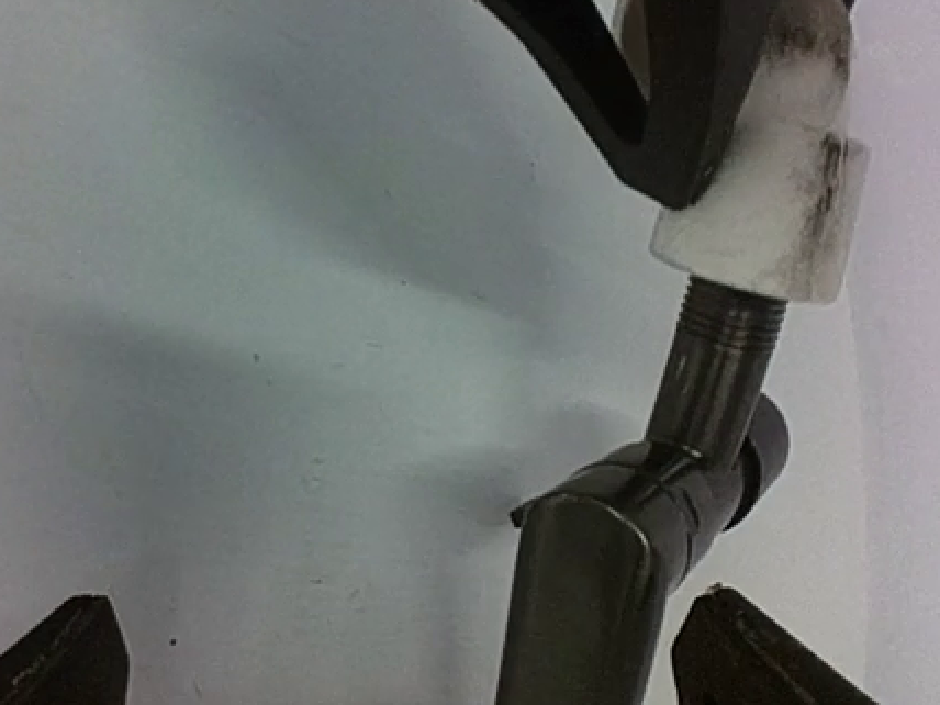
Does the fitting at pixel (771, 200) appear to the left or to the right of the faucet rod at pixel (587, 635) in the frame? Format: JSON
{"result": "right"}
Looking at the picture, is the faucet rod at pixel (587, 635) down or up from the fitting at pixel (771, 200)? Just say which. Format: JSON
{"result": "down"}
